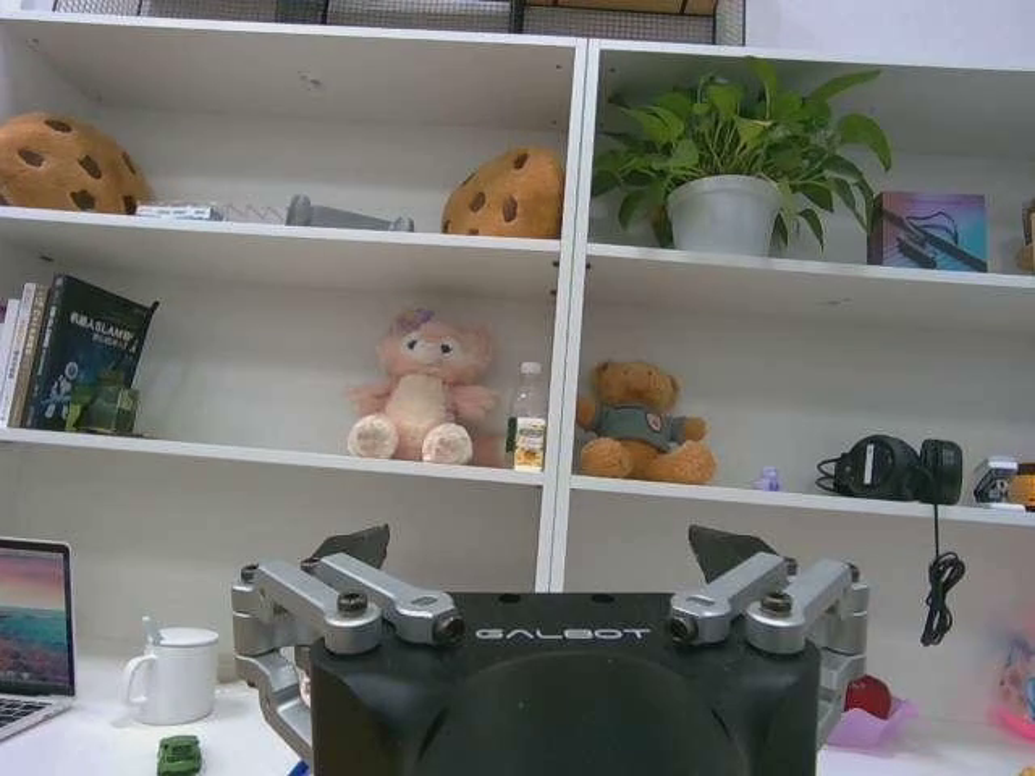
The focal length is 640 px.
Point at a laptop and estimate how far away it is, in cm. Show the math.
Location: (33, 624)
Opposite edges: (37, 542), (37, 723)
Apparent span = 723 - 542 = 181 px
Physical span ≈ 20.7 cm
Distance from the camera = focal length × physical span / apparent span = 640 × 20.7 / 181 = 73.2 cm
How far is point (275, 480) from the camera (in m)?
1.135
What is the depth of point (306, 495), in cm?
113.1
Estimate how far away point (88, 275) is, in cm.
120.5
